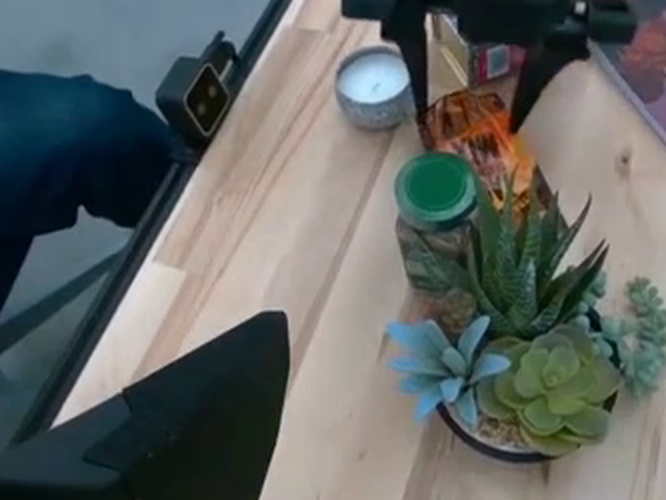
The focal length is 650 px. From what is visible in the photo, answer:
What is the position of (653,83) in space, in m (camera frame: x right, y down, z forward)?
(0.242, -0.127, 0.457)

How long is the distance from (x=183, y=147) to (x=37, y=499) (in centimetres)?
49.4

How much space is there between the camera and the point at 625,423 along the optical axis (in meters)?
0.36

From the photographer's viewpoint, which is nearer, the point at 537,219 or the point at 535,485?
the point at 537,219

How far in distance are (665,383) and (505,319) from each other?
0.13 m

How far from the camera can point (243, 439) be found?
8.8cm

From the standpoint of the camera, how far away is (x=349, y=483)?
0.38 metres

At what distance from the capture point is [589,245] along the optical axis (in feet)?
1.37

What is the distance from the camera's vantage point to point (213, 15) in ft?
5.62

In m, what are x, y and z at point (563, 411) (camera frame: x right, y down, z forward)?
(0.109, 0.077, 0.296)

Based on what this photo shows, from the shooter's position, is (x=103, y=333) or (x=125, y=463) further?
(x=103, y=333)

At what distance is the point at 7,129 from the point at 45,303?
70.4cm

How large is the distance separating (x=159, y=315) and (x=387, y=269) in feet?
0.52

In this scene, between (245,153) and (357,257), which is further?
(245,153)

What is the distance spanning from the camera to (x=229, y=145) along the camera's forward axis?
520 mm

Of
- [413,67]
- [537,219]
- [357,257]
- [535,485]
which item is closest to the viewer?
[537,219]

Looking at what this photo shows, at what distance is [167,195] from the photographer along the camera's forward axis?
0.51 m

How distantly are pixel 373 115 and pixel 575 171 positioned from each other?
0.500 ft

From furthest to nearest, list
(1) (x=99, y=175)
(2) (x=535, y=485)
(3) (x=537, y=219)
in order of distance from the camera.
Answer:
(1) (x=99, y=175), (2) (x=535, y=485), (3) (x=537, y=219)

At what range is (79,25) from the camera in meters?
1.79

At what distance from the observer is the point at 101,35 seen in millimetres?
1758

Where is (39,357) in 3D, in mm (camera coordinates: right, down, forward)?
(-545, 200, 1304)

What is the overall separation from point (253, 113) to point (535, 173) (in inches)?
9.05
